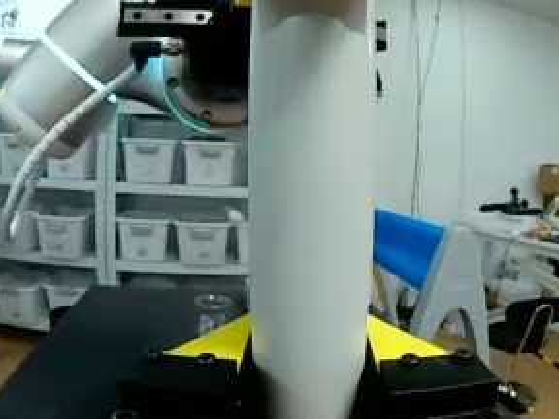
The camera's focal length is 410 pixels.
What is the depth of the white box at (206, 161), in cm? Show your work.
Physical size ~ 25.8 cm
Opposite edges: (185, 161), (233, 161)
Size in pixels = 233 - 185 = 48 px
Depth = focal length * physical size / size in pixels = 410 * 25.8 / 48 = 220.4 cm
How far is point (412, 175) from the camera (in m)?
2.931
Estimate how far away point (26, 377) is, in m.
0.432
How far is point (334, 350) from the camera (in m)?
0.077
